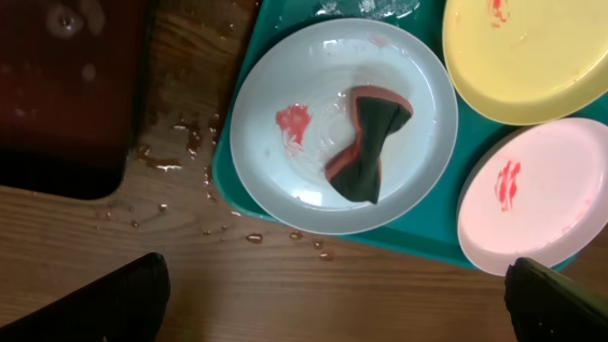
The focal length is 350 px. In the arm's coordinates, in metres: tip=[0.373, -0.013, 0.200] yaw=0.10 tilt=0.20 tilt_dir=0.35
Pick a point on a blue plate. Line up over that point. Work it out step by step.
Blue plate: pixel (305, 82)
Spot straight below the gripper: (289, 92)
Offset right in the picture ≈ 0.013 m
Offset up in the picture ≈ 0.008 m
Picture right, in the arm's axes = (cos(yaw), sin(yaw)) = (cos(0.10), sin(0.10)) = (0.995, 0.100)
Picture up, in the arm's axes = (-sin(yaw), cos(yaw)) = (-0.100, 0.995)
Move = offset right × picture right + offset up × picture up = 0.013 × (0.995, 0.100) + 0.008 × (-0.100, 0.995) = (0.012, 0.009) m
Goal = tip + move = (0.373, -0.013) + (0.012, 0.009) = (0.385, -0.004) m
Distance to move = √(0.012² + 0.009²) = 0.015 m
Lined up already (within 0.02 m)? 0.015 < 0.02, so yes
